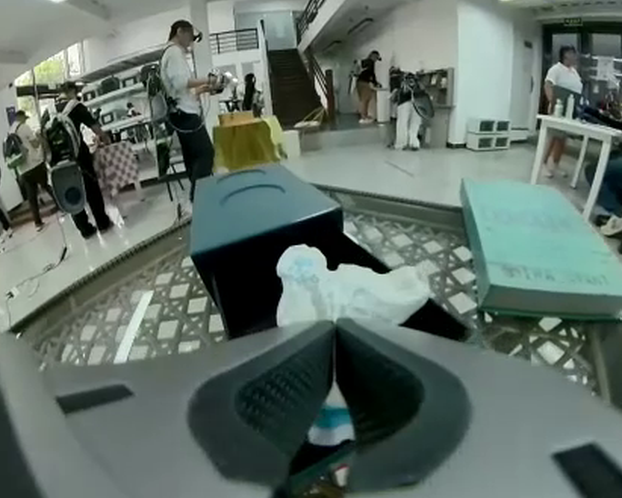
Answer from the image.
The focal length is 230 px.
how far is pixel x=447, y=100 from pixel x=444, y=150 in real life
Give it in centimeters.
84
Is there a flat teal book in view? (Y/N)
Y
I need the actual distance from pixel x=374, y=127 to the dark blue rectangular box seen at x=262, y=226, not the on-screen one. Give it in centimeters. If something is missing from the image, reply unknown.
435
